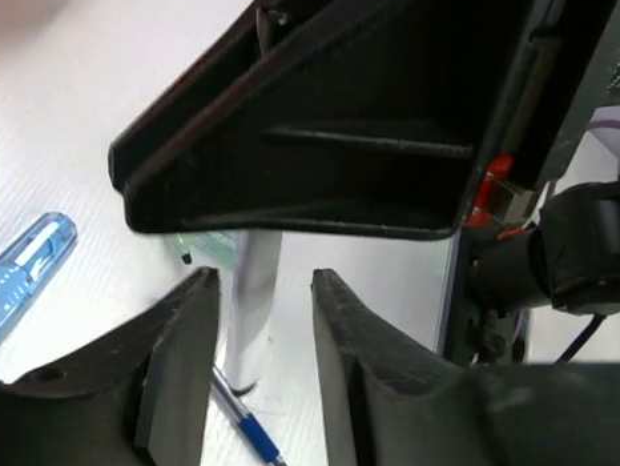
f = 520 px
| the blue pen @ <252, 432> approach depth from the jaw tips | 1.2 cm. |
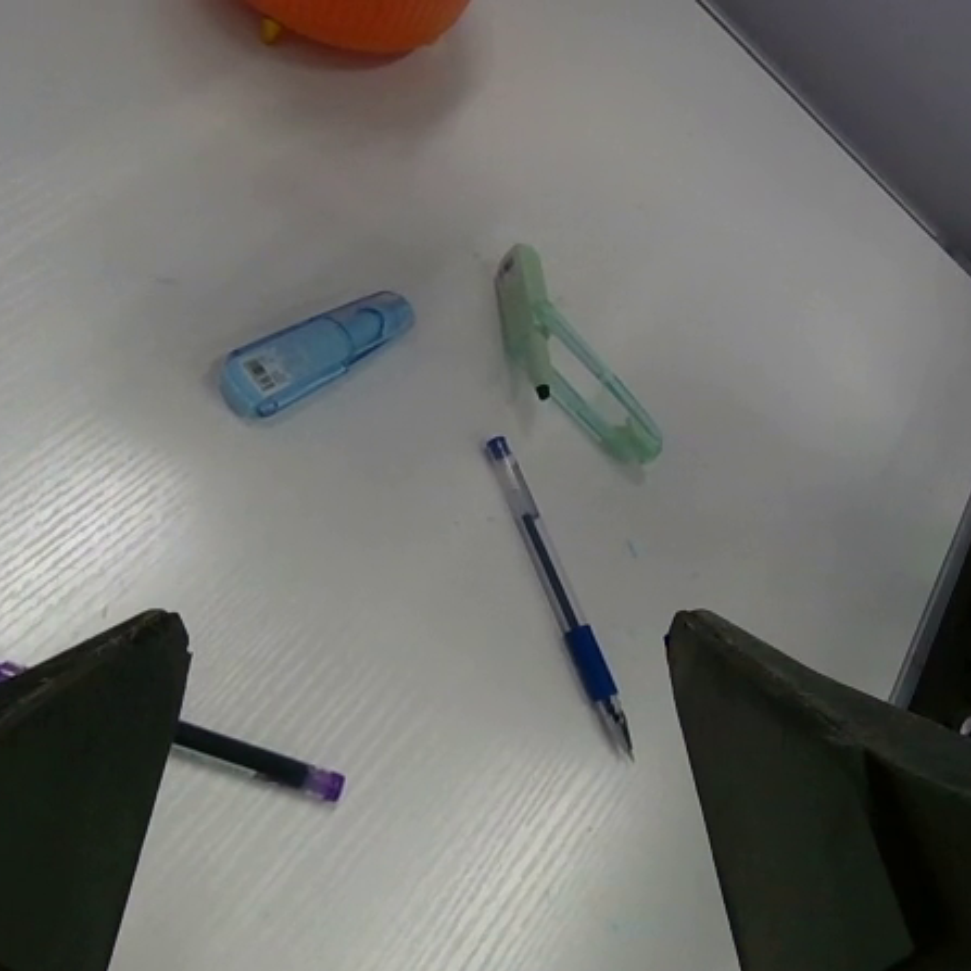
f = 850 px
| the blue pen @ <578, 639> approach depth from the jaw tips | 9.4 cm. |
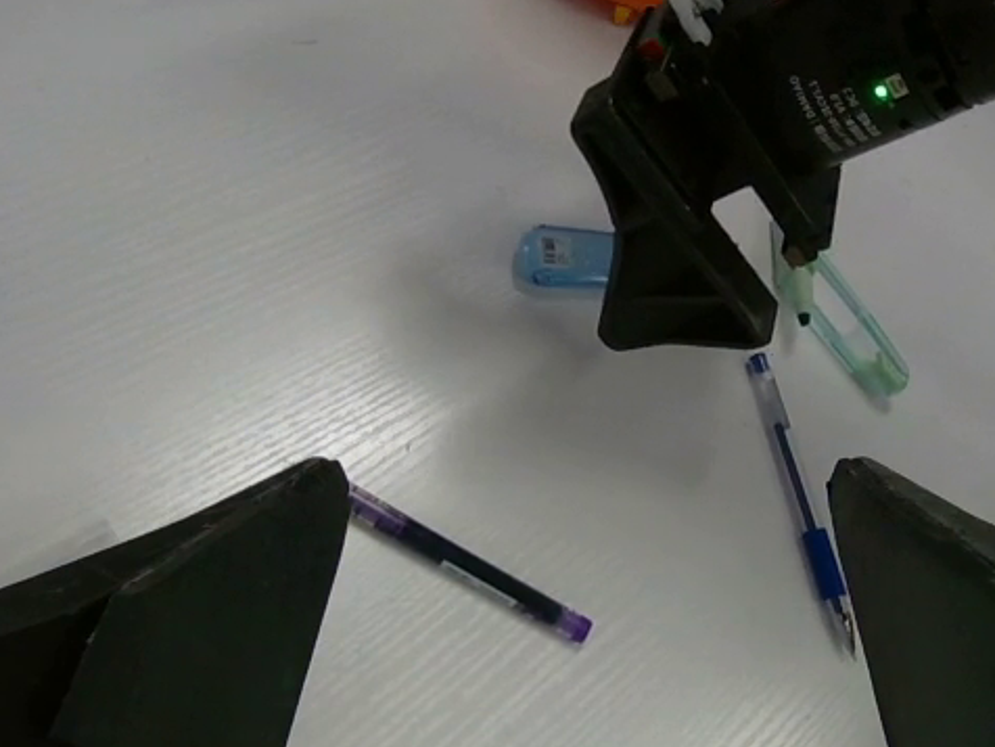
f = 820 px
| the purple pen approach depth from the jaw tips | 6.2 cm. |
